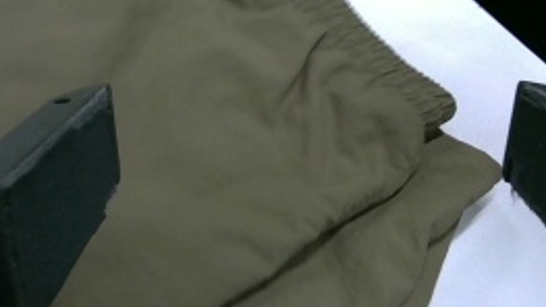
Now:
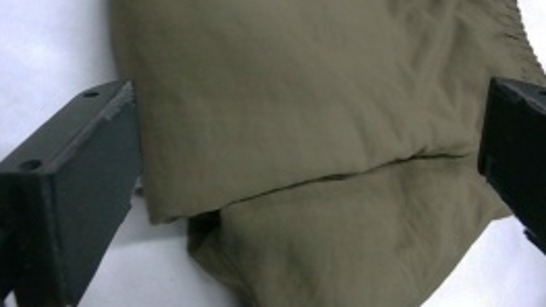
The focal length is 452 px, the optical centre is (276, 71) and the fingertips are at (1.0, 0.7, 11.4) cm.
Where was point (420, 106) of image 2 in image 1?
[319, 186]
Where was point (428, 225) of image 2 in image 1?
[366, 278]
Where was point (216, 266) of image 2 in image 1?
out of view
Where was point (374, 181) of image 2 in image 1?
[308, 269]
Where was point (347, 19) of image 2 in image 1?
[227, 158]
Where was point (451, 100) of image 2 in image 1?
[355, 160]
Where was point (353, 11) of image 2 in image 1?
[230, 148]
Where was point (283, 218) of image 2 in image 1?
out of view
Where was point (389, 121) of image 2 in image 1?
[284, 222]
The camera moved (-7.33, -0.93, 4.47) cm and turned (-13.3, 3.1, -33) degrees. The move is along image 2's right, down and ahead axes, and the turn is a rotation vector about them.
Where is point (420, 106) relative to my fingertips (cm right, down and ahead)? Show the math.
In image 1: (319, 186)
Lens distortion: small
With the camera's turn undone = (319, 186) rotated by (13.3, -3.1, 33) degrees = (256, 82)
Disparity in x = 256 - 420 = -164 px
Pixels from centre = 256 - 276 = -20 px
Depth = (focal length × move right - pixels from centre × move ahead) / disparity = (452 × (-7.33) - (-20) × 4.47) / (-164) = (-3313.16 - (-89.4)) / (-164) = -3223.76 / (-164) = 19.7 cm
Right of the camera = (x - centre x) × depth / focal length = (420 - 276) × 19.7 / 452 = 6.3 cm
Down from the camera = (y - centre y) × depth / focal length = (106 - 71) × 19.7 / 452 = 1.5 cm
Offset = (right, down, depth) - fingertips = (6.3, 1.5, 19.7) - (1.0, 0.7, 11.4) = (5.3, 0.8, 8.3) cm
Is that point where the fingertips would close? no
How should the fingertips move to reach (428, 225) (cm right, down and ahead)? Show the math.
In image 1: (366, 278)
Lens distortion: small
With the camera's turn undone = (366, 278) rotated by (13.3, -3.1, 33) degrees = (247, 173)
Disparity in x = 247 - 428 = -181 px
Pixels from centre = 247 - 276 = -29 px
Depth = (focal length × move right - pixels from centre × move ahead) / disparity = (452 × (-7.33) - (-29) × 4.47) / (-181) = (-3313.16 - (-129.63)) / (-181) = -3183.53 / (-181) = 17.6 cm
Right of the camera = (x - centre x) × depth / focal length = (428 - 276) × 17.6 / 452 = 5.9 cm
Down from the camera = (y - centre y) × depth / focal length = (225 - 71) × 17.6 / 452 = 6.0 cm
Offset = (right, down, depth) - fingertips = (5.9, 6.0, 17.6) - (1.0, 0.7, 11.4) = (4.9, 5.3, 6.2) cm
Is that point where the fingertips would close? no
